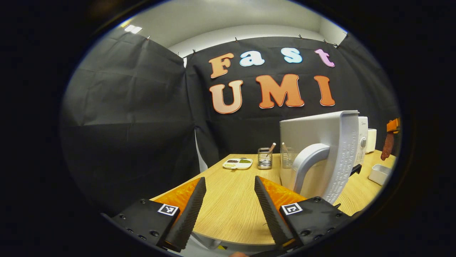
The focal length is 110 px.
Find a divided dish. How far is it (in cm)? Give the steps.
Position in the image: (238, 163)
Edge pixels: (223, 164), (252, 164)
Span in pixels = 252 - 223 = 29 px
Actual span ~ 16.8 cm
Distance = focal length * actual span / span in pixels = 110 * 16.8 / 29 = 63.7 cm
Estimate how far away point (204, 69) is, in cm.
103.1
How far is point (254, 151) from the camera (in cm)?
93.5
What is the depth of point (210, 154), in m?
1.11
